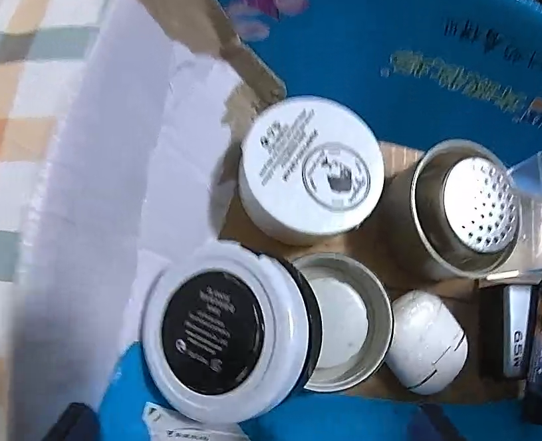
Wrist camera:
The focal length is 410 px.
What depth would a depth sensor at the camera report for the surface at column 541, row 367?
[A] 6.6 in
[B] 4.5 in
A
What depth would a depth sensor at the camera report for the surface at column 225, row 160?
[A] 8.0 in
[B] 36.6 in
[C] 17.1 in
A
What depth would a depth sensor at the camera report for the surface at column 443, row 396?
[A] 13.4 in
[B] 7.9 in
B
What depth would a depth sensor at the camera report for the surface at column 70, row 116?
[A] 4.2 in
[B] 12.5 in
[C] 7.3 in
A
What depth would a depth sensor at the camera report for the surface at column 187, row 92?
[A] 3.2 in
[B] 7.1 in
B
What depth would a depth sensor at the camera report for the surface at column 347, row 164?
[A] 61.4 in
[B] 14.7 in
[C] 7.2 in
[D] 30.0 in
C
